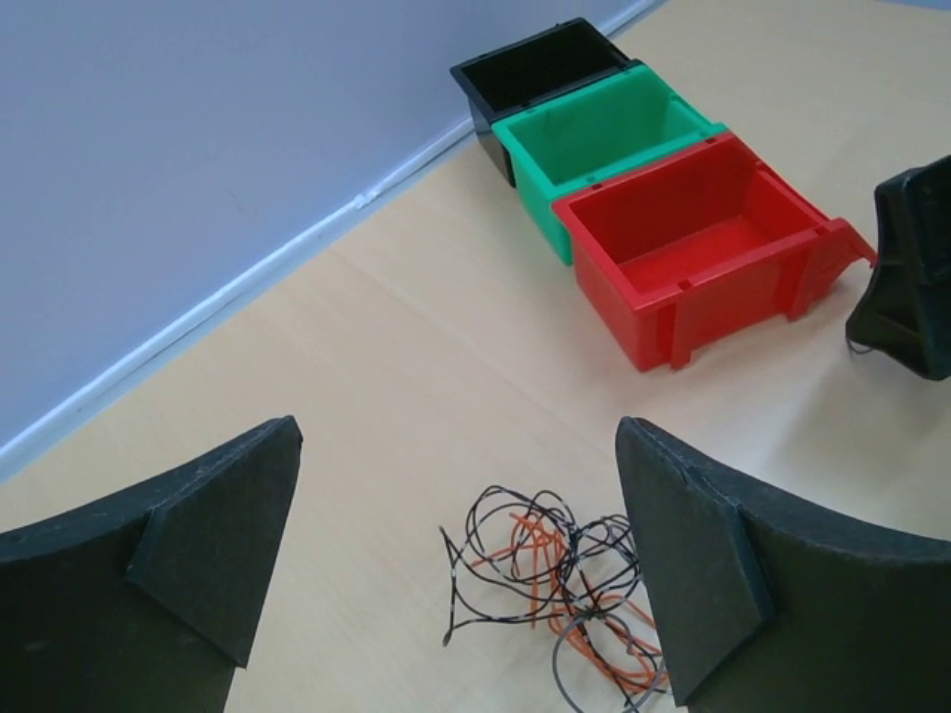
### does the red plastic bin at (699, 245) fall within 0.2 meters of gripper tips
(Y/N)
N

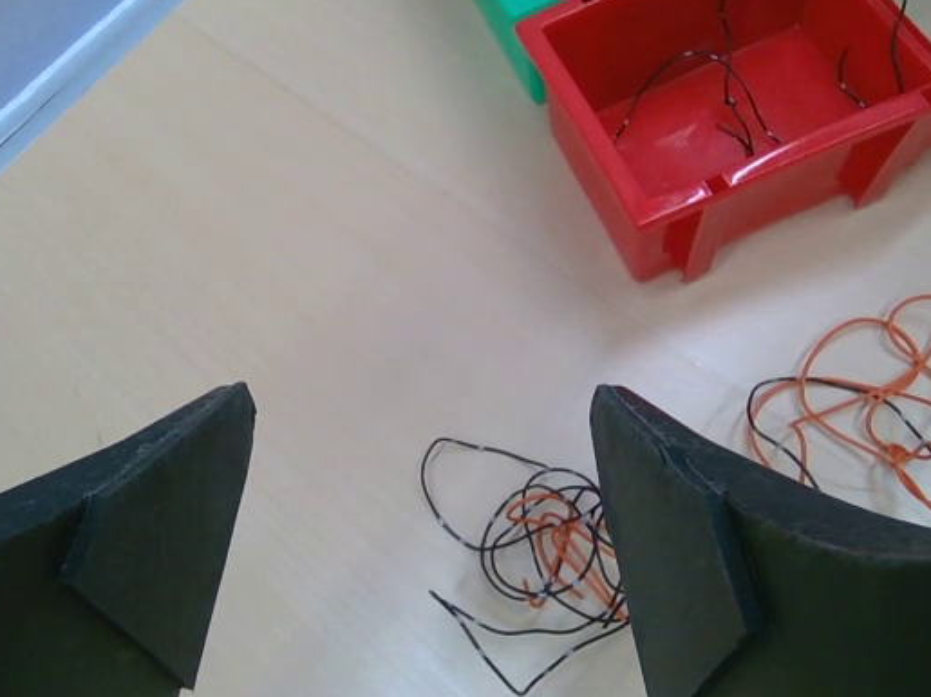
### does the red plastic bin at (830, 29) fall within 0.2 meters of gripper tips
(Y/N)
N

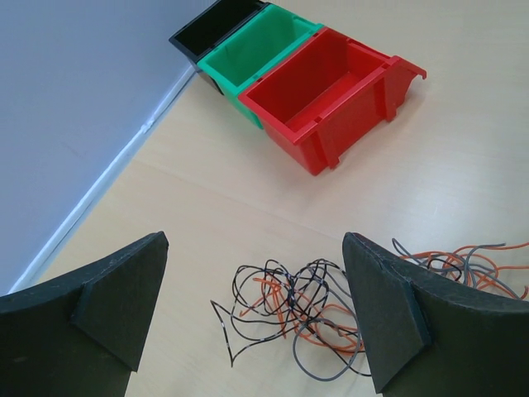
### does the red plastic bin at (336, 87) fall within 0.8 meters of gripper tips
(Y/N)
Y

